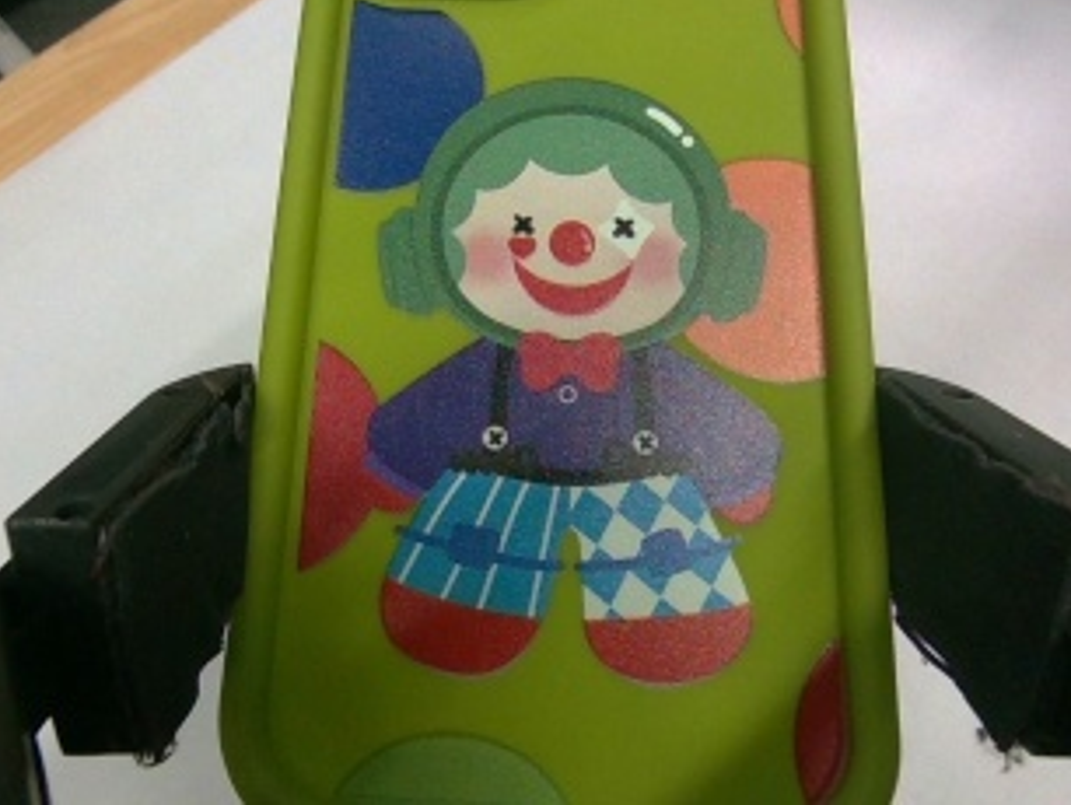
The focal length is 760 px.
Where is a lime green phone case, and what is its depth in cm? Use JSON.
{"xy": [561, 614], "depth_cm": 8.0}
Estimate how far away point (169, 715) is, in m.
0.070
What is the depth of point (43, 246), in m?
0.282
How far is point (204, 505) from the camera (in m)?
0.075
